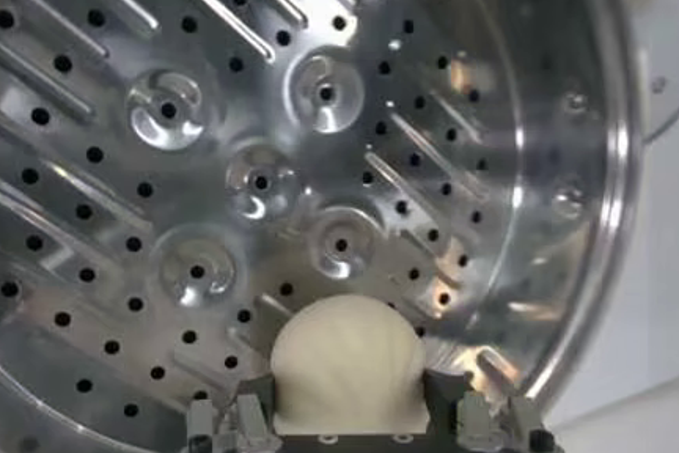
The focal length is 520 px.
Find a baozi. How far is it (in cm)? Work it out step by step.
Position in the image: (346, 359)
Edges: (271, 364), (423, 364)
Span in the image = 423 - 271 = 152 px
True span: about 6.9 cm
Distance = focal length * true span / span in the image = 520 * 6.9 / 152 = 23.6 cm
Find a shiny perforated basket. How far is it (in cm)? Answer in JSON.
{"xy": [137, 205], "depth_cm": 23.1}
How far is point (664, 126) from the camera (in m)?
0.494
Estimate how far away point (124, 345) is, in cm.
24.1
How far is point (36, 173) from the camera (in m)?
0.219
